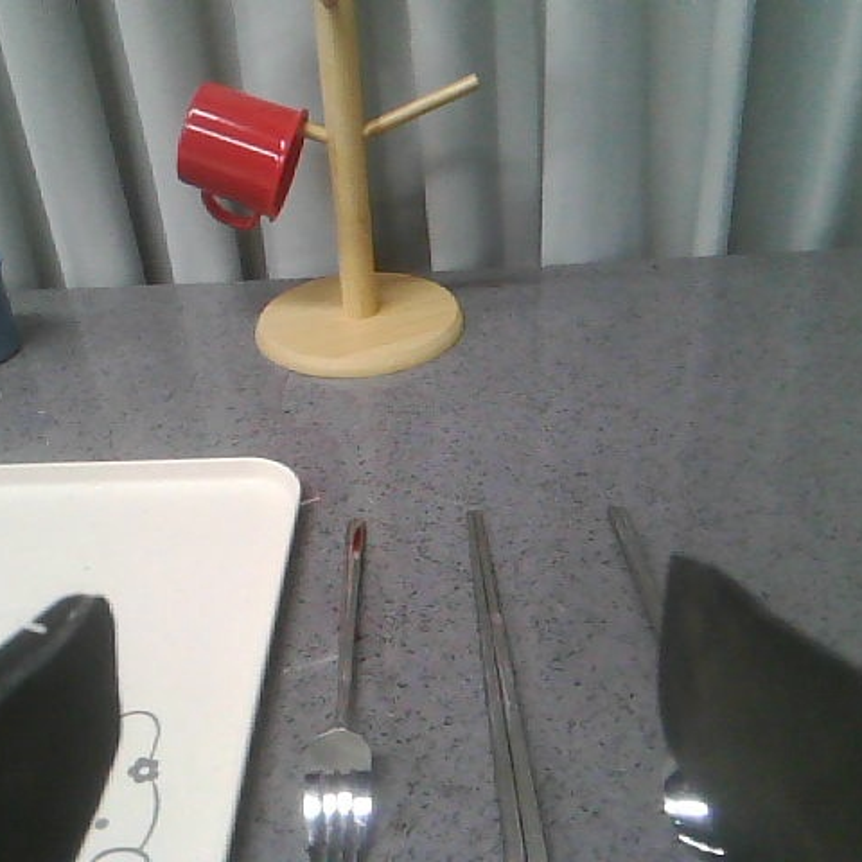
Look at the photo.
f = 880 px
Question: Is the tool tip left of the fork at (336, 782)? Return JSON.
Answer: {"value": false}

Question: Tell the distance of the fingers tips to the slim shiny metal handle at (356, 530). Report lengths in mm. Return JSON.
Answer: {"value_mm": 332}

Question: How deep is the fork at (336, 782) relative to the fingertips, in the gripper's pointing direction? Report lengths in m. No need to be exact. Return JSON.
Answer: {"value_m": 0.16}

